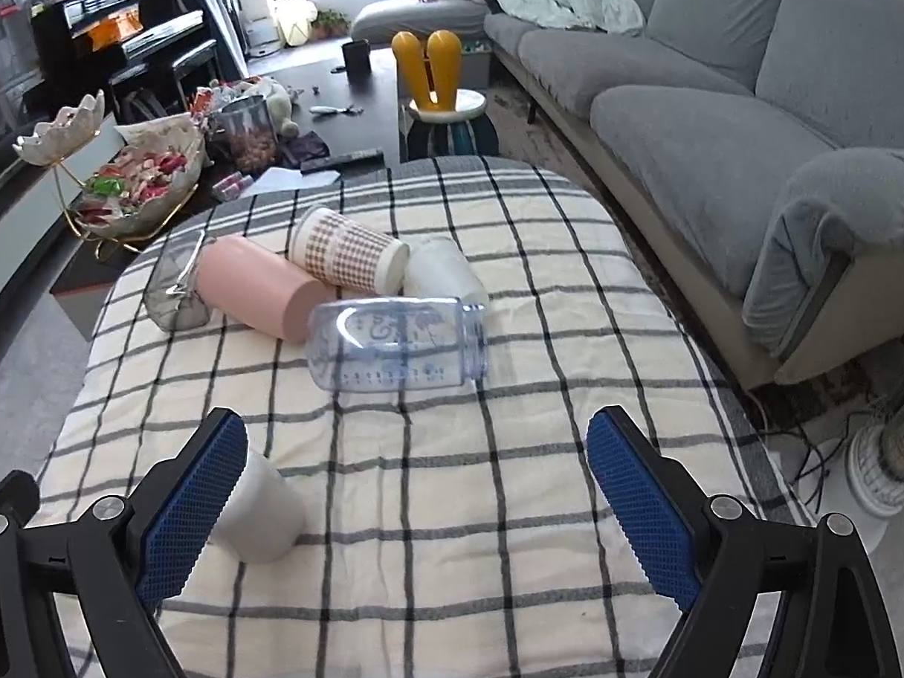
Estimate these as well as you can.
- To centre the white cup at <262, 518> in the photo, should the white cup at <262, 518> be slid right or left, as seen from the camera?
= right
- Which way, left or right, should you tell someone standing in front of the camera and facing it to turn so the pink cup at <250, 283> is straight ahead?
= right
